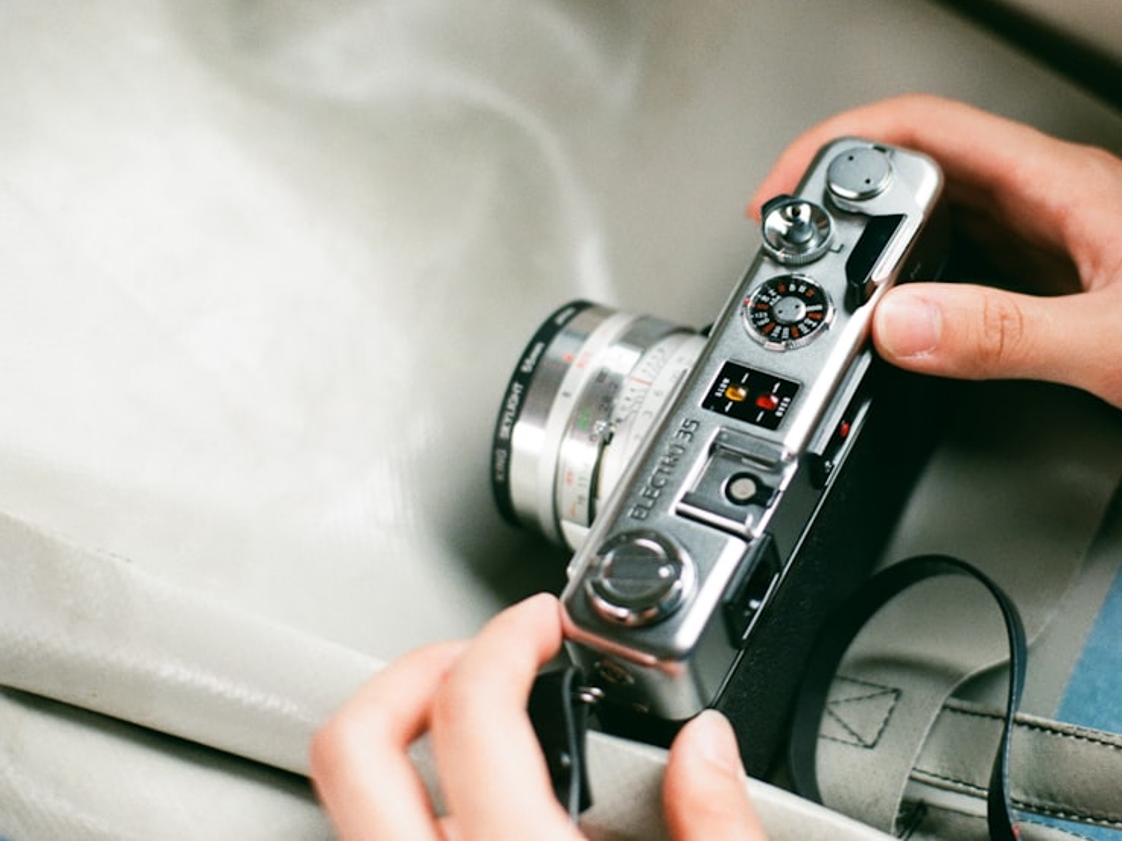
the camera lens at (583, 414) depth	15.5 inches.
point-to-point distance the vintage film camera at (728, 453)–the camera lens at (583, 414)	2.1 inches.
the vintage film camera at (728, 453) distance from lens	13.9 inches.
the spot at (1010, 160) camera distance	16.2 inches.
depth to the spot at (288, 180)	17.8 inches.
